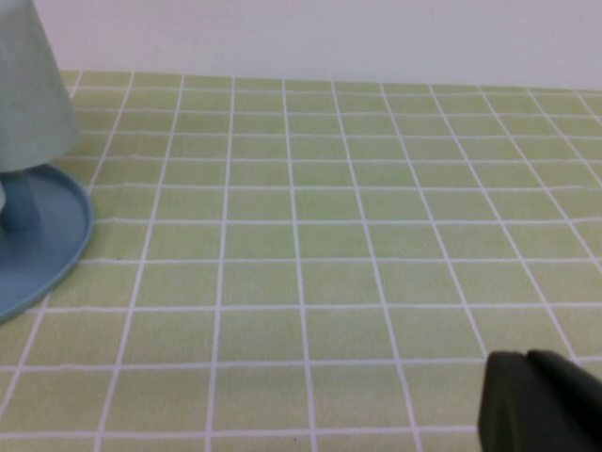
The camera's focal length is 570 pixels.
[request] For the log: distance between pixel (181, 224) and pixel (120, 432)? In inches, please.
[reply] 6.4 inches
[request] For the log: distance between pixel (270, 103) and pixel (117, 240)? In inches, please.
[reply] 9.2 inches
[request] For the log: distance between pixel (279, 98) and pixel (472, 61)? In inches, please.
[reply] 8.0 inches
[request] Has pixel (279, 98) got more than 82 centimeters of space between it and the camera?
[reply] no
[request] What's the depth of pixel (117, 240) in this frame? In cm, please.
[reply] 37.8 centimeters
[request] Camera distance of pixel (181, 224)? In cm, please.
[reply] 39.6 centimeters
